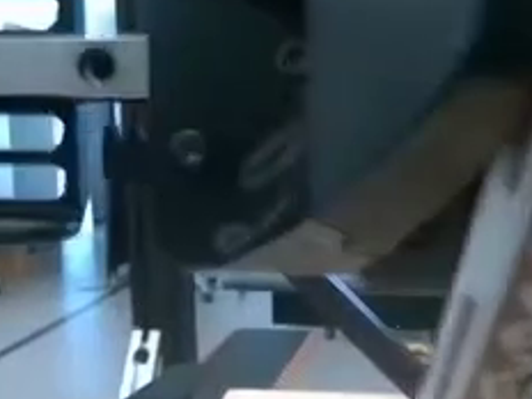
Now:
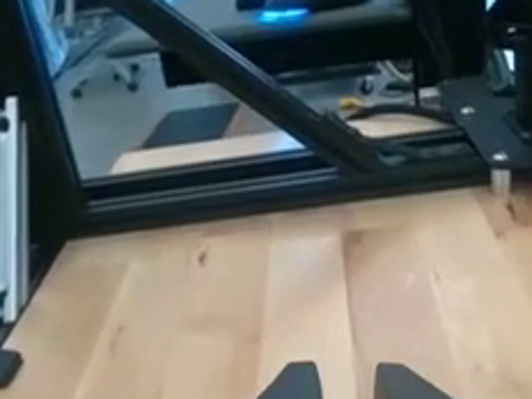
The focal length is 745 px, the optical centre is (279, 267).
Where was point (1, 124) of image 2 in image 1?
[140, 355]
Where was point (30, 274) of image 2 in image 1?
out of view
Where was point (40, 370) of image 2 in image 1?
out of view
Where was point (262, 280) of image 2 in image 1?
out of view
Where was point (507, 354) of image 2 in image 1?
out of view
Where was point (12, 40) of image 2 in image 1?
[173, 278]
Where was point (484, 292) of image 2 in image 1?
out of view
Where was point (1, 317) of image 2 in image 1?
out of view
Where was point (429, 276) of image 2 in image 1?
out of view
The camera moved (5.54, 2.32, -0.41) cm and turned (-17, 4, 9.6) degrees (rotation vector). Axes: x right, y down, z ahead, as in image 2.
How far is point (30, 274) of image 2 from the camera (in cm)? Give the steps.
Same point in image 1: out of view, so can't triangulate
Depth ≈ 47.7 cm
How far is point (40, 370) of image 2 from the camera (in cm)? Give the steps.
Same point in image 1: out of view, so can't triangulate
Depth ≈ 38.9 cm
